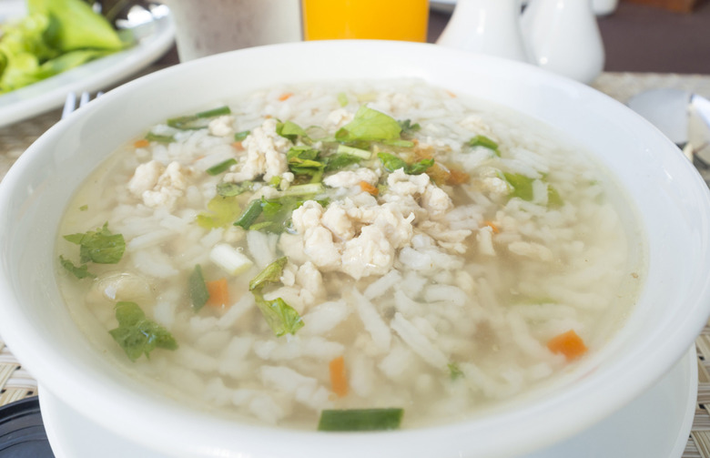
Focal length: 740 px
Comparing the chopped lettuce seen at (278,305) with the chopped green onion seen at (360,420), the object at greater depth is the chopped lettuce.
The soup with vegetables seen at (349,254) sits 182 millimeters from the camera.
Lengthwise, the chopped green onion seen at (360,420) comes in at around 16 millimeters.
The distance from the chopped green onion seen at (360,420) to the soup with vegetables seen at (349,254) is 50 millimeters.
